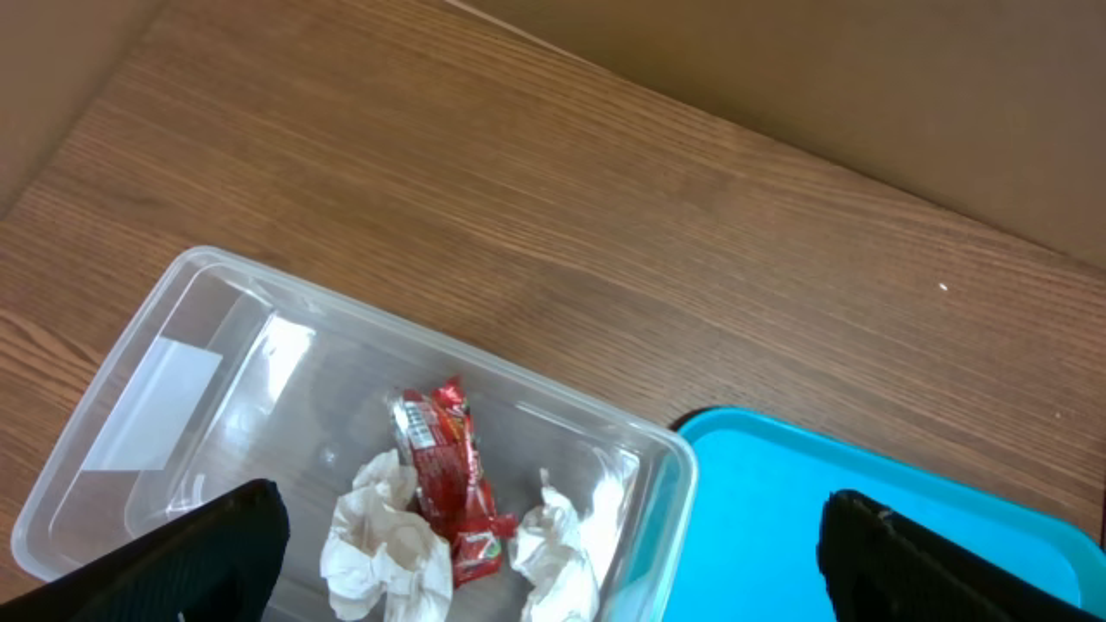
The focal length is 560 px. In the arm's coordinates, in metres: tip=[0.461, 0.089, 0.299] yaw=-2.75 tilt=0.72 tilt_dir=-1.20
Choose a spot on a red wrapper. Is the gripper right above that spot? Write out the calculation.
Red wrapper: at (436, 432)
Where the gripper would land: (541, 475)
Error right in the picture ≈ -0.068 m
Error up in the picture ≈ 0.026 m
Picture right, in the arm's axes = (cos(yaw), sin(yaw)) = (cos(-2.75), sin(-2.75)) = (-0.924, -0.382)
Picture up, in the arm's axes = (-sin(yaw), cos(yaw)) = (0.382, -0.924)
Move = error right × picture right + error up × picture up = -0.068 × (-0.924, -0.382) + 0.026 × (0.382, -0.924) = (0.073, 0.002) m
New position = tip + move = (0.461, 0.089) + (0.073, 0.002) = (0.534, 0.091) m
Length of the move = √(0.073² + 0.002²) = 0.073 m
Lined up (within 0.02 m)? 0.073 ≥ 0.02, so no
